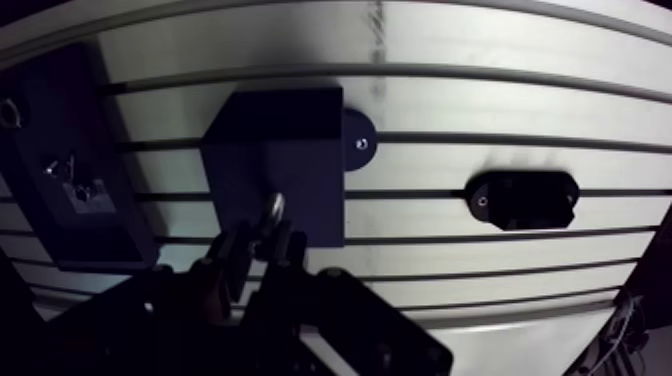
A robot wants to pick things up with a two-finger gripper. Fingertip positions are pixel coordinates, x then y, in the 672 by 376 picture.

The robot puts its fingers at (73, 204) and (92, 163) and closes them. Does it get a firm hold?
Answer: Yes

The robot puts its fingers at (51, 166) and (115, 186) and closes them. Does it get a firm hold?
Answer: No

